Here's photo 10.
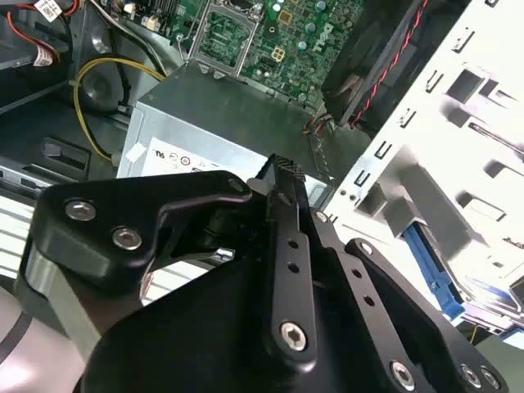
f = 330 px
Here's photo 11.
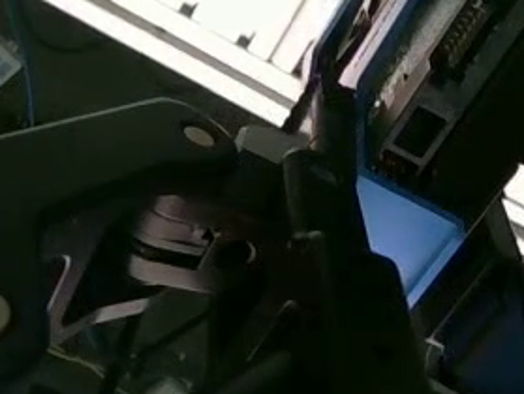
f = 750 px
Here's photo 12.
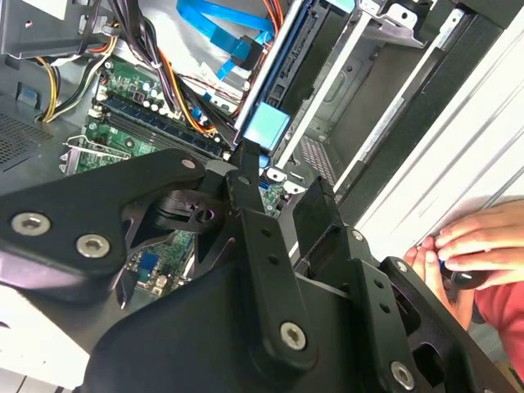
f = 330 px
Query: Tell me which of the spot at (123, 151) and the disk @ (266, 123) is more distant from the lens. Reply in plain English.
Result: Of the pair the spot at (123, 151) and the disk @ (266, 123), the one farther out is the spot at (123, 151).
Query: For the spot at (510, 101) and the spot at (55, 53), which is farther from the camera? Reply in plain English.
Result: Of the spot at (510, 101) and the spot at (55, 53), the more distant from the viewpoint is the spot at (510, 101).
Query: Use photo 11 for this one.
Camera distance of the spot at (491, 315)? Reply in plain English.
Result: From the lens, the spot at (491, 315) is about 4.9 in away.
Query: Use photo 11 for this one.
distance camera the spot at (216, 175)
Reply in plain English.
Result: As far as I can tell, the spot at (216, 175) is 4.4 in from the camera.
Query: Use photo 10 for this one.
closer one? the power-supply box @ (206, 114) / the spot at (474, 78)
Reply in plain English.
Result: In the comparison between the power-supply box @ (206, 114) and the spot at (474, 78), the closer to the camera is the power-supply box @ (206, 114).
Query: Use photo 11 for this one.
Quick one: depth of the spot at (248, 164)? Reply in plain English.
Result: The spot at (248, 164) sits 4.7 in from the camera.
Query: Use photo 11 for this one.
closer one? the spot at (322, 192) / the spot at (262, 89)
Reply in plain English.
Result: Comparing how far the spot at (322, 192) and the spot at (262, 89) are from the camera, the nearer is the spot at (322, 192).
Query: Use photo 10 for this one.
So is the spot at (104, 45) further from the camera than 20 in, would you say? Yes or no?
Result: No.
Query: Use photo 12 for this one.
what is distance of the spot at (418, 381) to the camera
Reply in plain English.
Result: Seen from the camera, the spot at (418, 381) lies at a depth of 2.7 in.
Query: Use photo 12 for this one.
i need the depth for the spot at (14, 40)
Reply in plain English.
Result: The camera is separated from the spot at (14, 40) by 8.1 in.
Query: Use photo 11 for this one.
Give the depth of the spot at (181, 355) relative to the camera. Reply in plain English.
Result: The camera sees the spot at (181, 355) at a depth of 68.0 in.
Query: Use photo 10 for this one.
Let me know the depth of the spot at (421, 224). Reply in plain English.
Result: Along the camera's viewing axis, the spot at (421, 224) is 14.7 in out.
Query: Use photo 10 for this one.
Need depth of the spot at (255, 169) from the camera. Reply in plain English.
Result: Seen from the camera, the spot at (255, 169) lies at a depth of 8.7 in.
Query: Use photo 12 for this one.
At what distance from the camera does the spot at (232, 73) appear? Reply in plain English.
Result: Looking through the camera, the spot at (232, 73) is about 11.6 in away.
